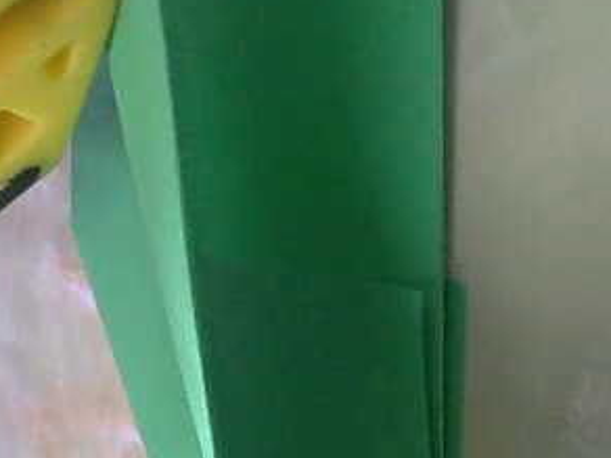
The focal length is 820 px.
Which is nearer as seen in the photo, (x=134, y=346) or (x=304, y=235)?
(x=304, y=235)

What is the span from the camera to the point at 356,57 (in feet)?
0.28

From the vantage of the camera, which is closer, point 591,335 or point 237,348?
point 591,335

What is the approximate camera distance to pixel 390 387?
3.36 inches

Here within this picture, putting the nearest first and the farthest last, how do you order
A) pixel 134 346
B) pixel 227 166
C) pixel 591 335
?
1. pixel 591 335
2. pixel 227 166
3. pixel 134 346

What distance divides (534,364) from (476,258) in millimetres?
12

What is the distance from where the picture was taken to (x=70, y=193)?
17.1cm

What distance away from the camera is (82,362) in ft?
0.54

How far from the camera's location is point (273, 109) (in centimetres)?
8.9

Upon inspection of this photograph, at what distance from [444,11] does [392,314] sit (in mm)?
31

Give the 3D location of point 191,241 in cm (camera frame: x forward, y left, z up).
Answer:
(9.0, 1.3, -0.1)

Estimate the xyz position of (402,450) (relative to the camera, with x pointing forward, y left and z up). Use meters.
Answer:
(0.085, -0.010, -0.023)

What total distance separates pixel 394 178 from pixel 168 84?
2.6 centimetres

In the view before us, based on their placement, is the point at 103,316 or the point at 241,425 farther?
the point at 103,316

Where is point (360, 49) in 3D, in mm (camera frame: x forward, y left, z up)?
(86, -6, 19)

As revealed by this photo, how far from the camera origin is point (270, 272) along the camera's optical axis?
0.09 meters

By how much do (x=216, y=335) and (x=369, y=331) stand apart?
1.7 cm

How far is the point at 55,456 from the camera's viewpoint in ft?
0.59

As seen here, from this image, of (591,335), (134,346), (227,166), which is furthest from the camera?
(134,346)

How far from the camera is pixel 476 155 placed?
80 millimetres

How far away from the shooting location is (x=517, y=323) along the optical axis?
76 millimetres
